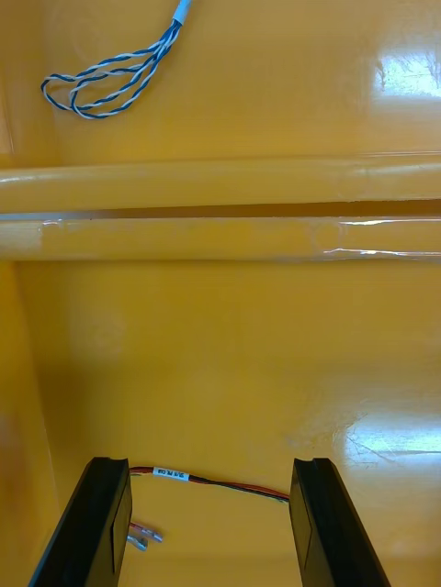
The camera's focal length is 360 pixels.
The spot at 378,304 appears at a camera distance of 20.5 cm.
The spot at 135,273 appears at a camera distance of 20.2 cm.
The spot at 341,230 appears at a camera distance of 12.7 cm.
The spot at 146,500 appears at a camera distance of 24.6 cm.
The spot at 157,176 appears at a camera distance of 12.5 cm.
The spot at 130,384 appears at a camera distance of 22.2 cm.
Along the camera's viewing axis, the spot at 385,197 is 12.8 cm out.
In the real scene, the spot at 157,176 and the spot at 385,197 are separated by 8.0 cm, point to point.
